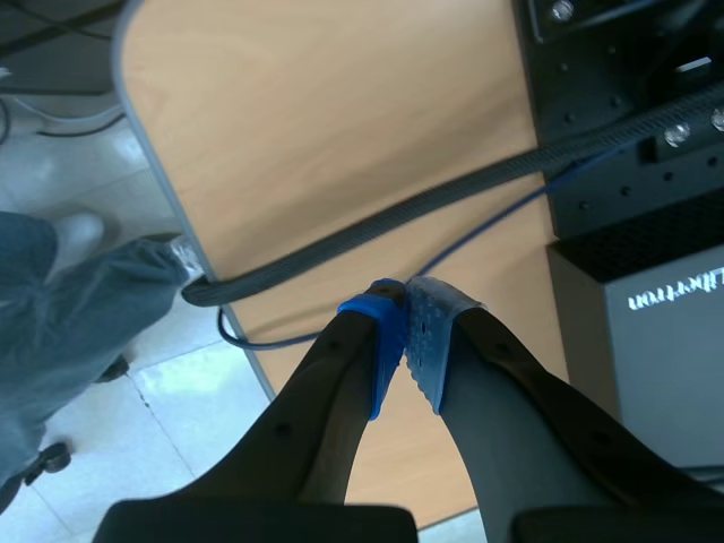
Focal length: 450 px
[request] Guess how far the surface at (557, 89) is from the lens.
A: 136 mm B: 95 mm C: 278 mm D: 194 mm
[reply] C
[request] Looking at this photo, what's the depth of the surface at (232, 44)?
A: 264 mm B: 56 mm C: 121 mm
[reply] A
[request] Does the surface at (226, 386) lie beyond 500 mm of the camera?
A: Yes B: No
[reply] A
